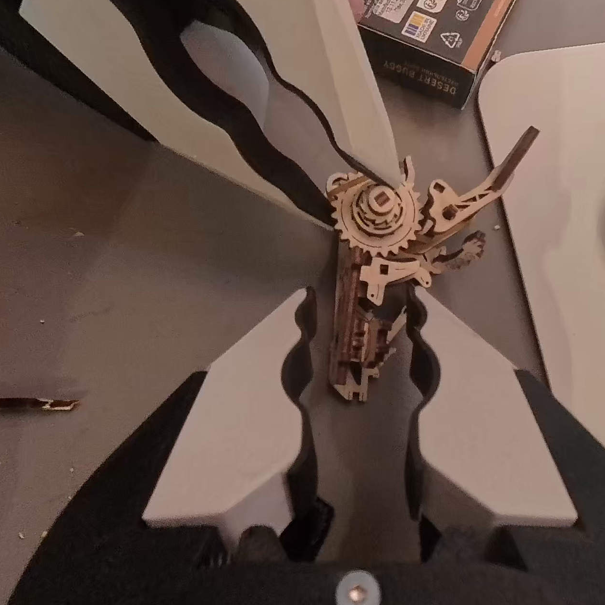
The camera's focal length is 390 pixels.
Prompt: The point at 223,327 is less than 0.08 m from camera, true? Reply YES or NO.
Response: NO

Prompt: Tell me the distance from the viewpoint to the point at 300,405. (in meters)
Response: roughly 0.151 m

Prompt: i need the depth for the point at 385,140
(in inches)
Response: roughly 4.8 in

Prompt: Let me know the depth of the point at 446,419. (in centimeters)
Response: roughly 7.5 cm

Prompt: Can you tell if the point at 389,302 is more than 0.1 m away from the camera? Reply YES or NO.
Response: YES

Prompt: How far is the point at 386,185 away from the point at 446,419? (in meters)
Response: roughly 0.085 m

